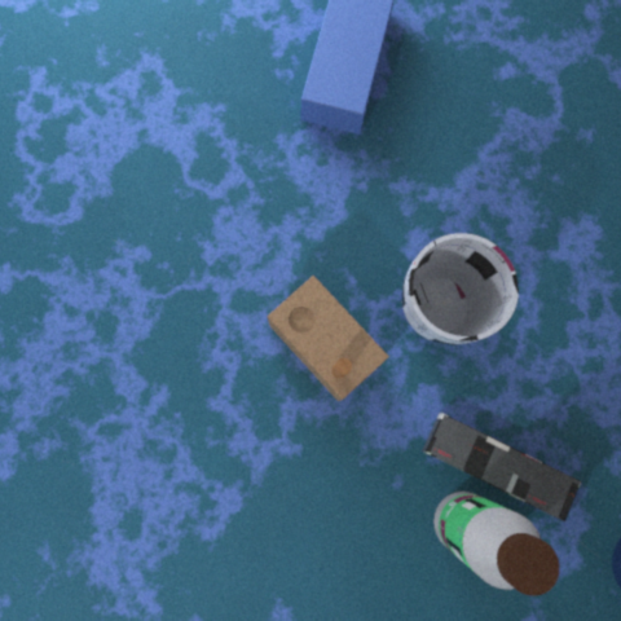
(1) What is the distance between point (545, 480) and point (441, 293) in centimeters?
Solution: 16.0 centimeters
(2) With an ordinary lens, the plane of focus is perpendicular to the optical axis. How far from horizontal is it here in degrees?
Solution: 10°
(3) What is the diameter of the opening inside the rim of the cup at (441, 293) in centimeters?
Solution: 6.8 centimeters
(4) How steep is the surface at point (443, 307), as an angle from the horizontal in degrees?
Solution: 0°
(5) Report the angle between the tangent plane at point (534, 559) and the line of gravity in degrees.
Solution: 90°
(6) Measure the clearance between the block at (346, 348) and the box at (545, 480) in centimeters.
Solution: 6.0 centimeters
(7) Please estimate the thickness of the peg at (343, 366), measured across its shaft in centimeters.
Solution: 1.0 centimeters
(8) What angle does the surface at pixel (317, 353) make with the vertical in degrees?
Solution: 90°
